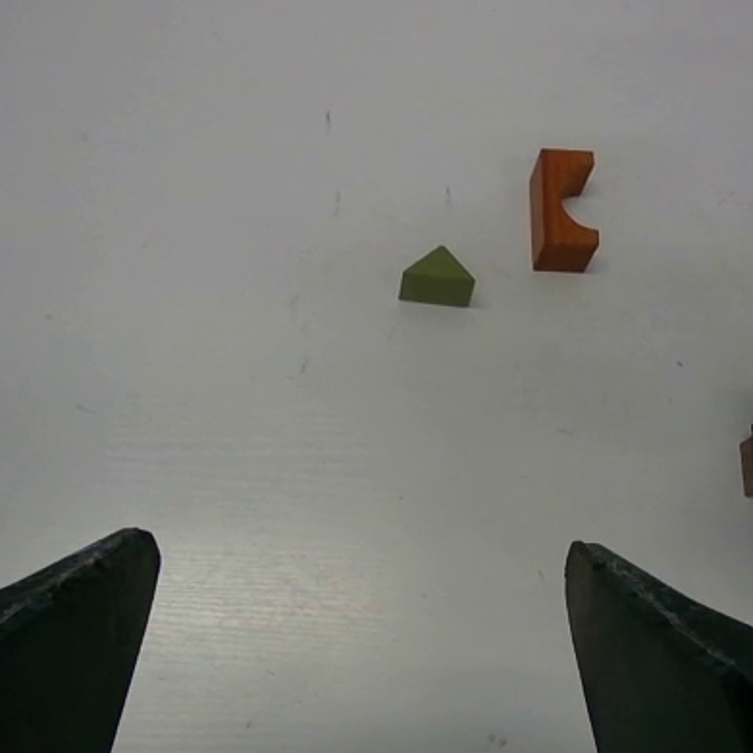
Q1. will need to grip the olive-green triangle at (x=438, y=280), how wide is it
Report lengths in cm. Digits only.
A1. 4

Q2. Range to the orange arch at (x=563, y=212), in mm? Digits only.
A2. 403

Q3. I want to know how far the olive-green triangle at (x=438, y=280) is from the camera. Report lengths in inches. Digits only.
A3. 15

